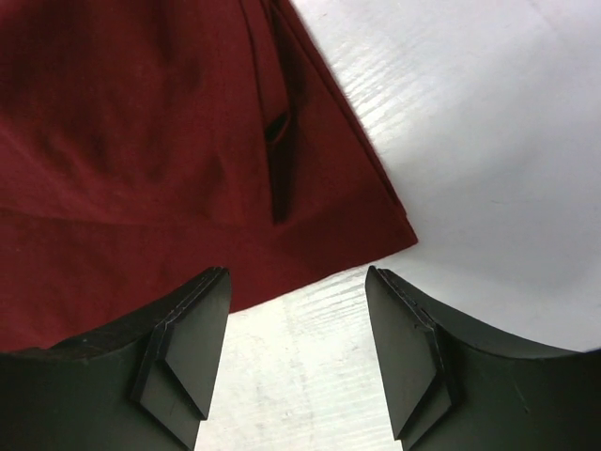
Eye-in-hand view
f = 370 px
Estimate the distance from the camera to point x=129, y=202. In cm, please. Round it. Tell me briefly.
Answer:
Somewhere near 19 centimetres.
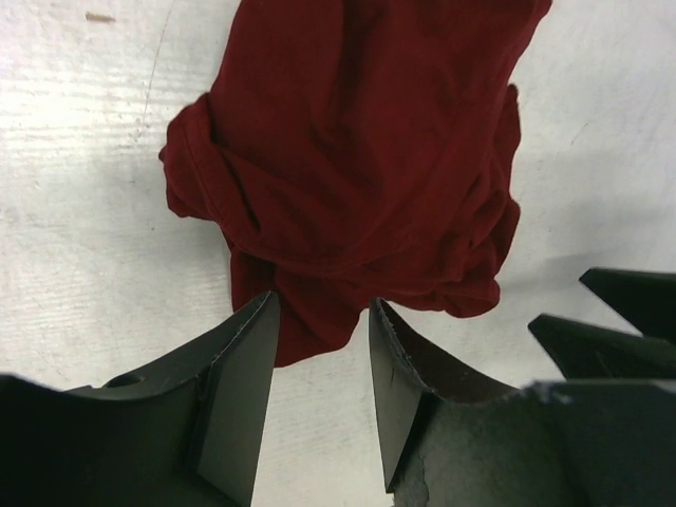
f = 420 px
Estimate the distance from the camera to point x=299, y=247. In cm, please. Round it. Tell me briefly.
Answer:
Somewhere near 19 centimetres.
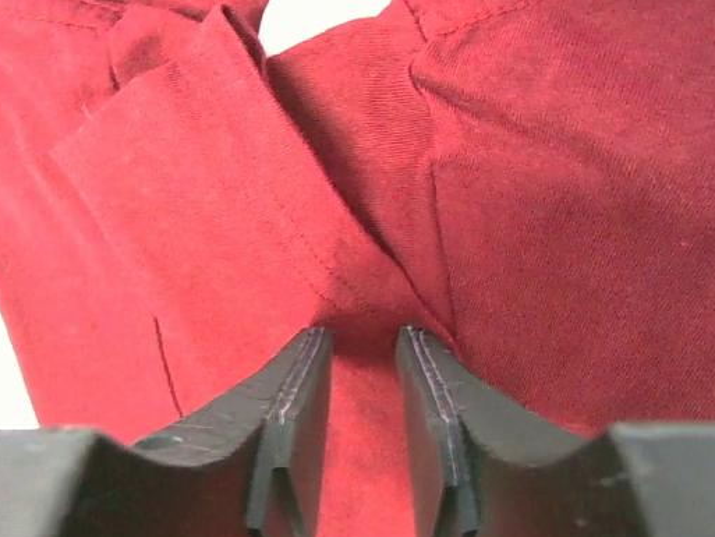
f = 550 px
Estimate the distance from the camera to point x=537, y=168. In cm, please. Round it. Tell me briefly.
Answer:
Somewhere near 12 centimetres.
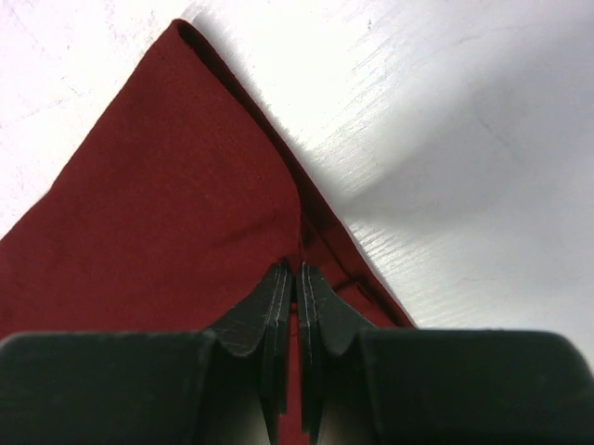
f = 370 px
Estimate the distance from the camera to point x=270, y=321. In cm, please. Round it. Tell me briefly.
Answer:
Somewhere near 9 centimetres.
